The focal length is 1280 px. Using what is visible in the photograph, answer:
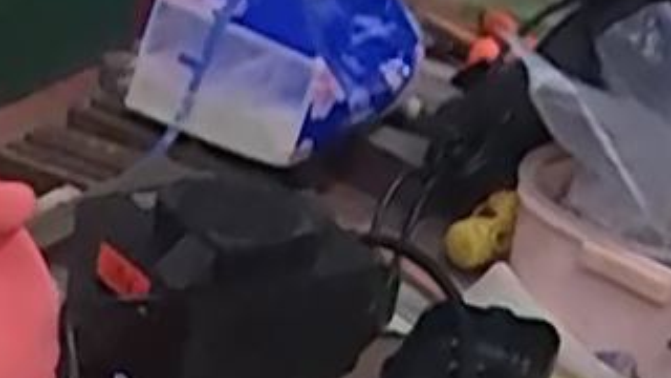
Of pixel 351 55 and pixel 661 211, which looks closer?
pixel 661 211

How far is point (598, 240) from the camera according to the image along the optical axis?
46.8 centimetres

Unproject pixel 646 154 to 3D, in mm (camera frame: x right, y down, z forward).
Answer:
(113, -12, 465)

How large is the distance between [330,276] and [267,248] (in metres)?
0.037

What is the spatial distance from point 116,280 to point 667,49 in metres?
0.216

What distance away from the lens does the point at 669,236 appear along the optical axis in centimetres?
47.5

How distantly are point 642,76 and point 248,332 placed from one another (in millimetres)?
185

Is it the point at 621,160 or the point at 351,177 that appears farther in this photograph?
the point at 351,177

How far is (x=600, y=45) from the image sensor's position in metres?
0.497

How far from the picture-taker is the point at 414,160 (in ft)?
1.910

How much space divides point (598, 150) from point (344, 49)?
0.164m

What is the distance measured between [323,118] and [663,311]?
17.1 centimetres

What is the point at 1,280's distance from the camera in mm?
328

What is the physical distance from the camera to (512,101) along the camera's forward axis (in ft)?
1.745

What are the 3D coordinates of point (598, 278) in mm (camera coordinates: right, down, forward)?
(95, 32, 465)

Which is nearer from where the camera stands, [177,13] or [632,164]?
[632,164]

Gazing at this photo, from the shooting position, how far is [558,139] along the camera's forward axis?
480mm

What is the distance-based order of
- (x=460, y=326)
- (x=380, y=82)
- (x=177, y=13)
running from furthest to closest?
(x=380, y=82) → (x=177, y=13) → (x=460, y=326)

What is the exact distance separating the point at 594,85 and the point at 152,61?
192mm

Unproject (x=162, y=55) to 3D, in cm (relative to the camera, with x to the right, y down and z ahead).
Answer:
(-7.5, -5.8, 55.8)

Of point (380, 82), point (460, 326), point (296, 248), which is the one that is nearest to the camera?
point (296, 248)

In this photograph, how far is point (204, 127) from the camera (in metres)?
0.568

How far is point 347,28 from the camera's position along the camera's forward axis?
61.0cm
